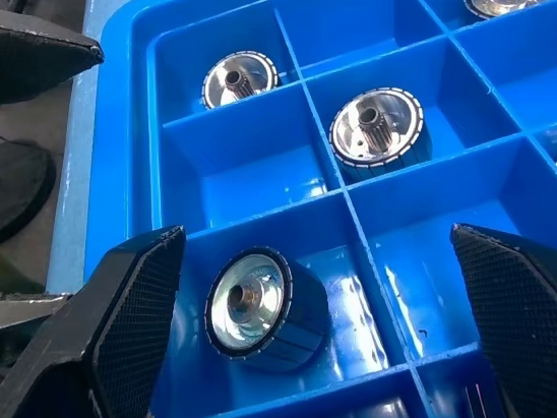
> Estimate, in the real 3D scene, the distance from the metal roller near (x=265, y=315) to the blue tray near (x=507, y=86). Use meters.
0.14m
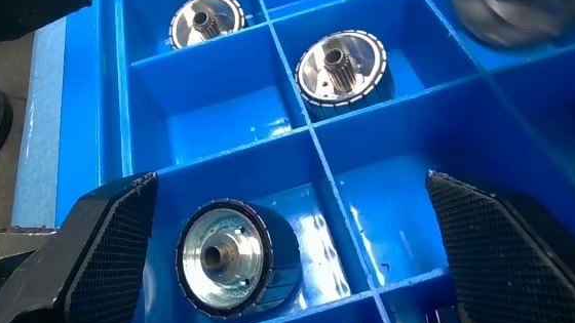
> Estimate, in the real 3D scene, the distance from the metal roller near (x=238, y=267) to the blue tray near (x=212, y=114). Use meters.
0.08m
